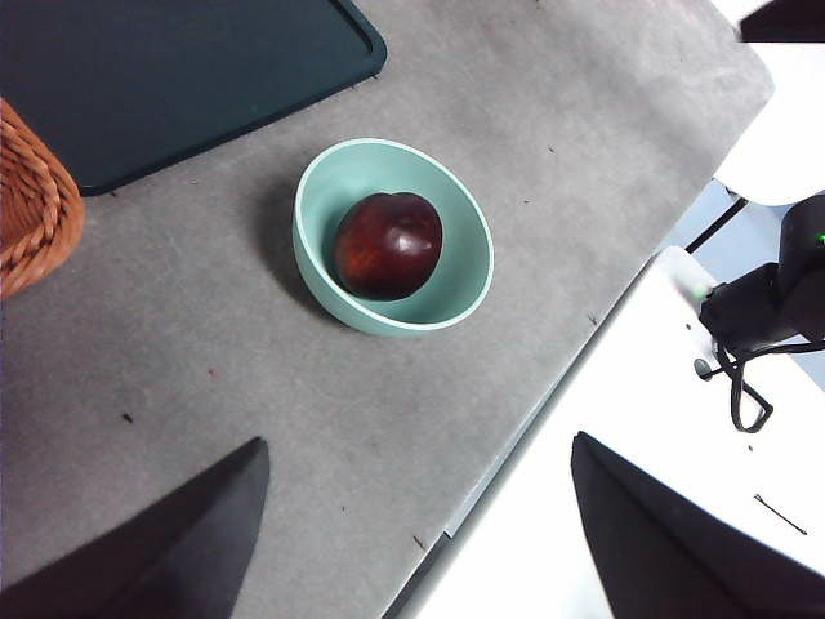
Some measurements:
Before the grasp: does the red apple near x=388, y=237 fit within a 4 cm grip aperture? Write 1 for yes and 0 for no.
0

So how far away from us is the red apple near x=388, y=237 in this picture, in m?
~0.318 m

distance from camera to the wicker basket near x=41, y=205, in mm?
~237 mm

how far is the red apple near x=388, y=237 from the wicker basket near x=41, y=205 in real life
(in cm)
~15.7 cm

